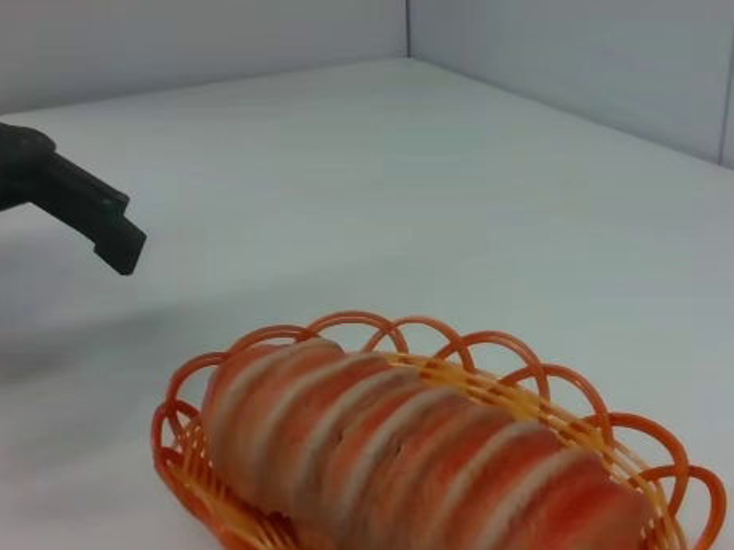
The camera is separated from the point at column 4, row 491 by 35.0 cm.
The point at column 525, row 528 appears at a camera distance of 22.7 cm.
The estimated distance from the point at column 4, row 491 to the point at column 293, row 391 is 14.0 cm.
Comparing how far the point at column 597, row 314 and the point at column 416, row 166 are from the camera, the nearer is the point at column 597, row 314.
The picture puts the point at column 293, row 391 at a depth of 27.3 cm.
